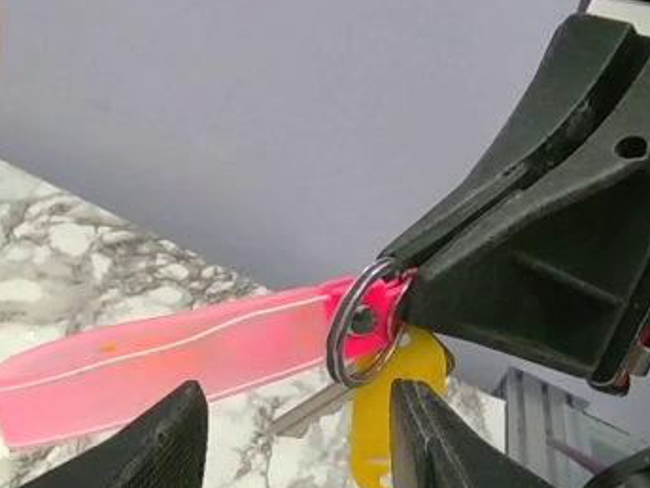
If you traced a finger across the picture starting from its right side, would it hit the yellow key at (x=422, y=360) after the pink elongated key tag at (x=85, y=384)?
no
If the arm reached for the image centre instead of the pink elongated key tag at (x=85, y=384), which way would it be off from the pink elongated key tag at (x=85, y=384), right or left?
right
